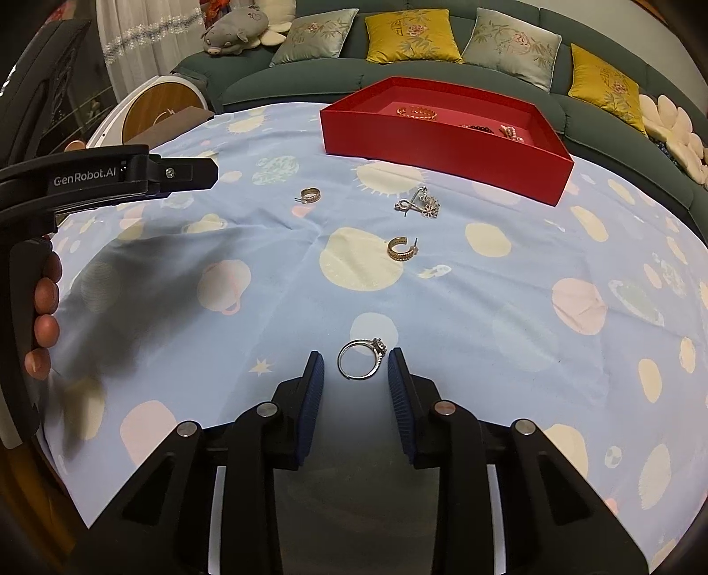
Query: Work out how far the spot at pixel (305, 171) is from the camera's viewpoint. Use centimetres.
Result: 23.8 cm
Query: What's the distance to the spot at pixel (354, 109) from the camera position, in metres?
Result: 0.277 m
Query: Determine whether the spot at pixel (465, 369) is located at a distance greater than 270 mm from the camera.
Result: no
